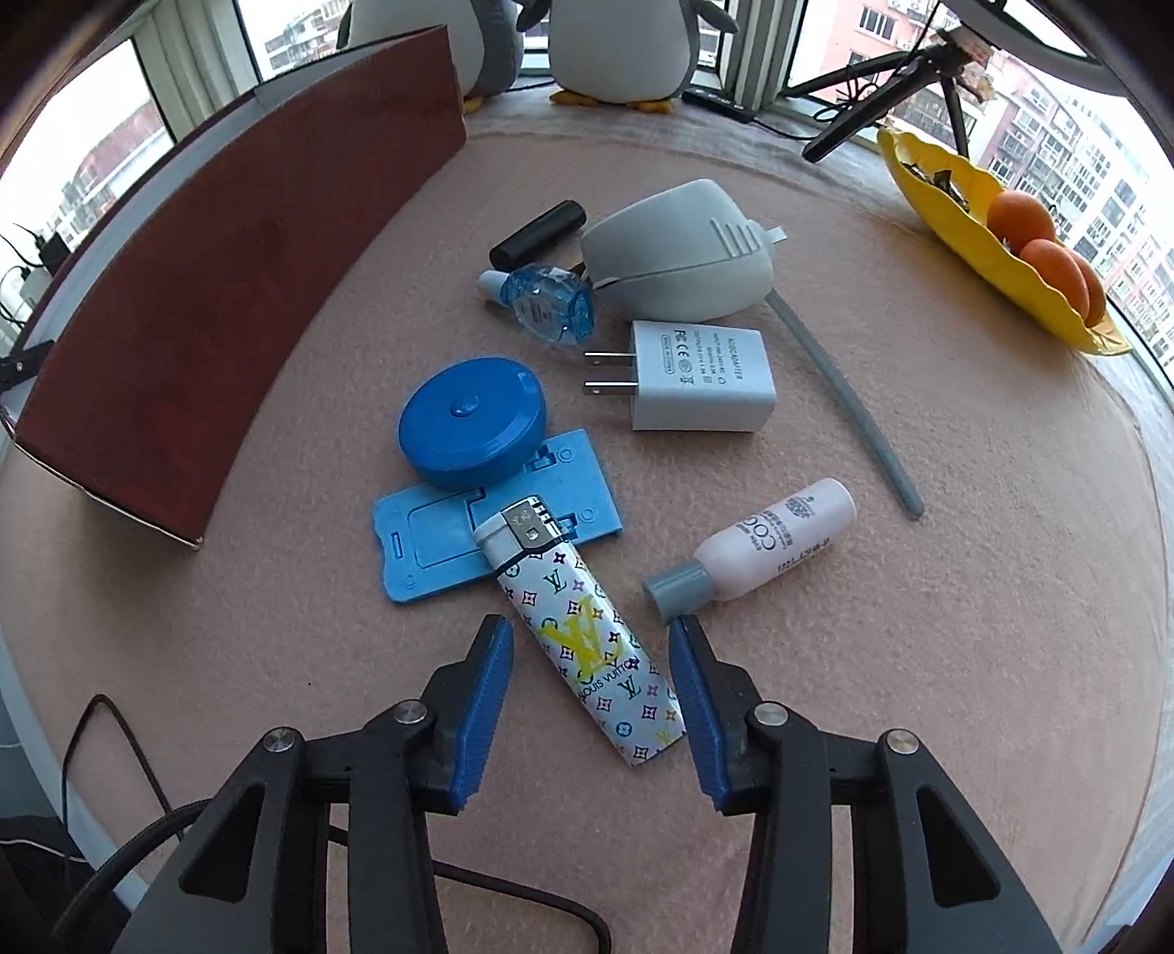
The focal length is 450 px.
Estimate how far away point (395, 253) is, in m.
0.19
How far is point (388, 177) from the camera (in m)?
0.18
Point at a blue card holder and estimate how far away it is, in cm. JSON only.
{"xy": [425, 525], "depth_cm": 13.8}
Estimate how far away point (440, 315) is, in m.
0.17
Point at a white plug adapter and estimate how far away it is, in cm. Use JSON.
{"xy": [698, 376], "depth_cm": 13.7}
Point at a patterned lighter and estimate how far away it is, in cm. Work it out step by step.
Location: (540, 571)
Opposite edges: (547, 654), (614, 607)
Apparent size = √((614 - 547)² + (654 - 607)²) = 82 px
True size ≈ 2.2 cm
Distance from the camera = focal length · true size / apparent size = 450 · 2.2 / 82 = 12.1 cm
